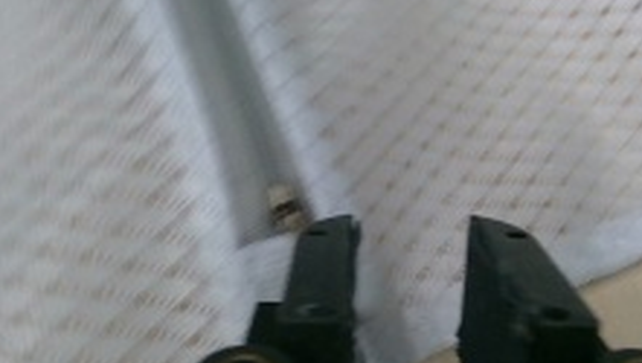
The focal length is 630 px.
<question>Report the depth value at the surface at <167, 312>.</question>
<answer>The picture puts the surface at <167, 312> at a depth of 0.138 m.</answer>
<question>What distance is there between the zipper slider at <280, 207> and the surface at <582, 135>?</question>
<answer>Going straight from the zipper slider at <280, 207> to the surface at <582, 135> covers 0.077 m.</answer>
<question>How far back from the lens is the surface at <576, 82>?</question>
<answer>From the lens, the surface at <576, 82> is about 0.161 m away.</answer>
<question>Find the distance between the surface at <210, 230> and the camera.</question>
<answer>From the viewpoint of this photo, the surface at <210, 230> is 0.144 m away.</answer>
<question>Estimate depth: the surface at <1, 196>.</question>
<answer>The camera is separated from the surface at <1, 196> by 0.150 m.</answer>
